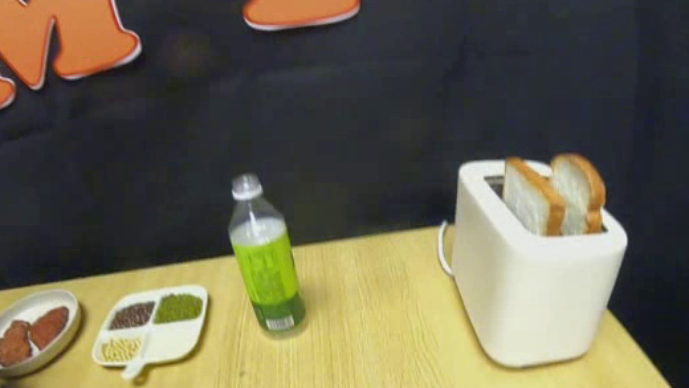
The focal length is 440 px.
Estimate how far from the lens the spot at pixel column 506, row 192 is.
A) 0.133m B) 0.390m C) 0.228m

B) 0.390m

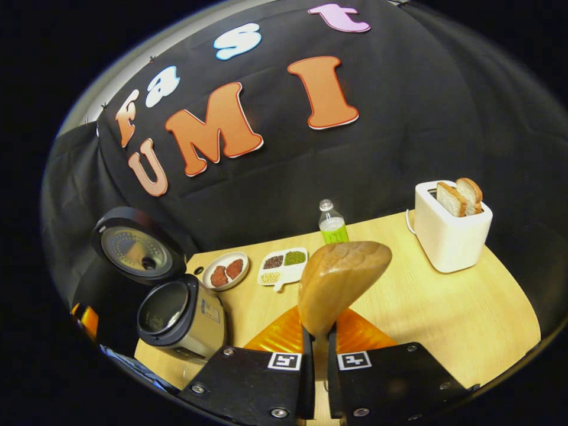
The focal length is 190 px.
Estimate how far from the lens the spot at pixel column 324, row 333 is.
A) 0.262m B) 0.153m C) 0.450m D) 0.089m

D) 0.089m

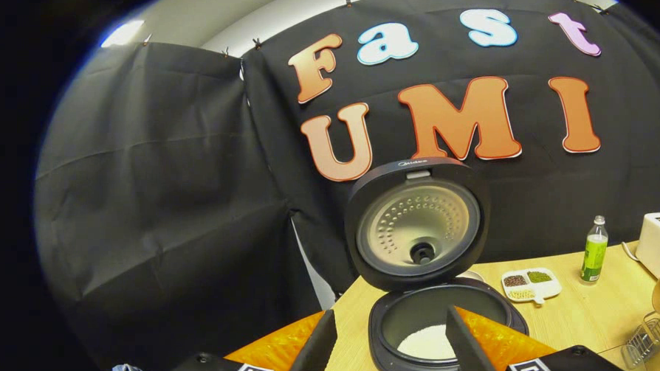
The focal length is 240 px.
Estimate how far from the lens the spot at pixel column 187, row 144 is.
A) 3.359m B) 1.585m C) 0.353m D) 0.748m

D) 0.748m

